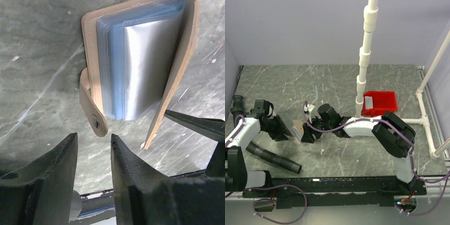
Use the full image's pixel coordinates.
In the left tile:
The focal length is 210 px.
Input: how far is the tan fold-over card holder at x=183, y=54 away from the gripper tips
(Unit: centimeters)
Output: 9.0
